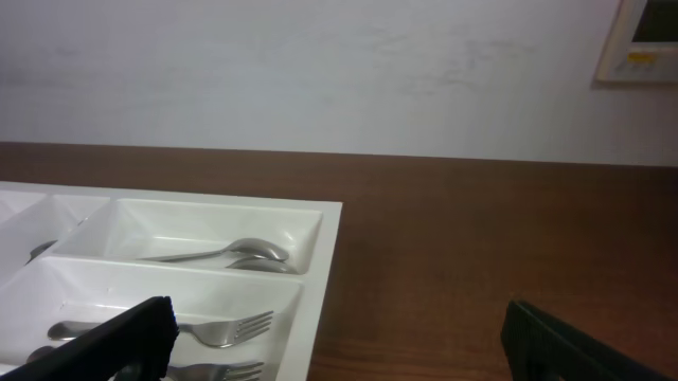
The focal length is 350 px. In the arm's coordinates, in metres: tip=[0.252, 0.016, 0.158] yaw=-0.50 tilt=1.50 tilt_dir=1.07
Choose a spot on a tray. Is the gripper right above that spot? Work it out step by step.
Tray: at (113, 227)
Spot straight below the gripper: below the image
Error right in the image ≈ -0.254 m
Error up in the image ≈ 0.248 m
Image right, in the arm's axes = (cos(yaw), sin(yaw)) = (cos(-0.50), sin(-0.50)) = (0.878, -0.479)
Image up, in the arm's axes = (-sin(yaw), cos(yaw)) = (0.479, 0.878)
Move = error right × image right + error up × image up = -0.254 × (0.878, -0.479) + 0.248 × (0.479, 0.878) = (-0.104, 0.339) m
Goal = tip + move = (0.252, 0.016) + (-0.104, 0.339) = (0.148, 0.355) m
Length of the move = √((-0.104)² + 0.339²) = 0.355 m
Lined up (within 0.02 m)? 0.355 ≥ 0.02, so no
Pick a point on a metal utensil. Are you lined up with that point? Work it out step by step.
Metal utensil: at (217, 333)
Spot straight below the gripper: below the image
Error right in the image ≈ -0.099 m
Error up in the image ≈ 0.123 m
Image right, in the arm's axes = (cos(yaw), sin(yaw)) = (cos(-0.50), sin(-0.50)) = (0.878, -0.479)
Image up, in the arm's axes = (-sin(yaw), cos(yaw)) = (0.479, 0.878)
Move = error right × image right + error up × image up = -0.099 × (0.878, -0.479) + 0.123 × (0.479, 0.878) = (-0.028, 0.155) m
Goal = tip + move = (0.252, 0.016) + (-0.028, 0.155) = (0.224, 0.171) m
Length of the move = √((-0.028)² + 0.155²) = 0.158 m
Lined up (within 0.02 m)? 0.158 ≥ 0.02, so no
